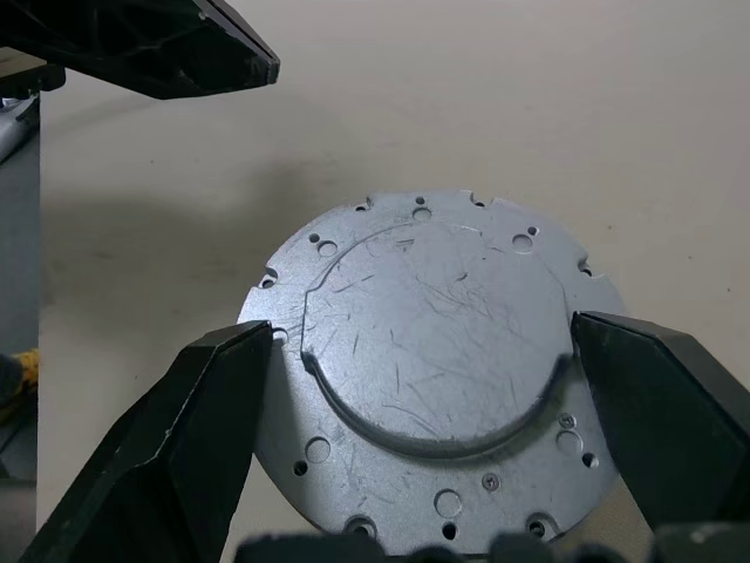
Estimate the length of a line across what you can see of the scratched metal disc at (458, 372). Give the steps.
Actual size ≈ 6.4 cm
Endpoints: (268, 372), (585, 372)
Size in pixels = 585 − 268 = 317 px
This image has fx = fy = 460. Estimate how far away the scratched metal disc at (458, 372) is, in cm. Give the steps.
Depth = focal length × actual size ÷ size in pixels = 460 × 6.4 ÷ 317 = 9.3 cm
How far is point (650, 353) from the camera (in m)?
0.073
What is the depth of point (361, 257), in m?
0.105
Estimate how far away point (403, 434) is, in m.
0.083
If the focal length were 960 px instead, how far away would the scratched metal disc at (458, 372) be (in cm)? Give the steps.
Depth = focal length × actual size ÷ size in pixels = 960 × 6.4 ÷ 317 = 19.4 cm
